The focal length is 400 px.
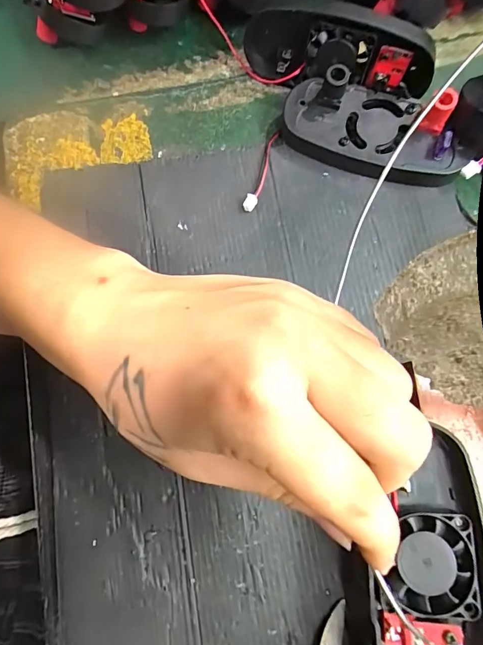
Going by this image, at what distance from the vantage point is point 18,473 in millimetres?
324

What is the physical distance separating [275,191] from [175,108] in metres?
0.093

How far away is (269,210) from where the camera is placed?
252mm

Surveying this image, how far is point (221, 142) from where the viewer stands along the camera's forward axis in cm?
26.4

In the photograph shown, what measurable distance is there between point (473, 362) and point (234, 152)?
0.609ft

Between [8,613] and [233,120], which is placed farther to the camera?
[8,613]

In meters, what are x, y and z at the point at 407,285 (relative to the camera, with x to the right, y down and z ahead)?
(0.064, -0.014, 0.157)

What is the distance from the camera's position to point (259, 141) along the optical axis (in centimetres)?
26.3

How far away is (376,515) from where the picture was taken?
127 millimetres

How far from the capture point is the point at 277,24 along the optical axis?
9.75 inches

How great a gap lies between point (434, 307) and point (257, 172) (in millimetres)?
154

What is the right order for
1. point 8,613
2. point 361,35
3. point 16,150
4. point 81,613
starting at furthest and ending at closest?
point 8,613 → point 16,150 → point 361,35 → point 81,613

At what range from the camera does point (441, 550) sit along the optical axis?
180mm

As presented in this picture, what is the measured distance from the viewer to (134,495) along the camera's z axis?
21.3 centimetres

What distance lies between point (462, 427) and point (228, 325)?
14.8 centimetres

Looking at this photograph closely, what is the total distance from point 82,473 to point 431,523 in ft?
0.562

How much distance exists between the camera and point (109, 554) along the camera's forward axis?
20.6cm

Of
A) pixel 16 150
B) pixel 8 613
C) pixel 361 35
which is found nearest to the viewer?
pixel 361 35

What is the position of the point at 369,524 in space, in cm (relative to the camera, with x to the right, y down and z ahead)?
(3.9, 6.2, 12.7)

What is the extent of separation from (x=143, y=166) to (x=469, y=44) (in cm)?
25.2

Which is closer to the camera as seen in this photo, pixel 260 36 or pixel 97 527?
pixel 97 527

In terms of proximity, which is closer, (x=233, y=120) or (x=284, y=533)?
(x=284, y=533)

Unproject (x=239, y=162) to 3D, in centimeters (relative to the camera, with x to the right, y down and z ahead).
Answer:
(-0.2, -10.4, 25.7)
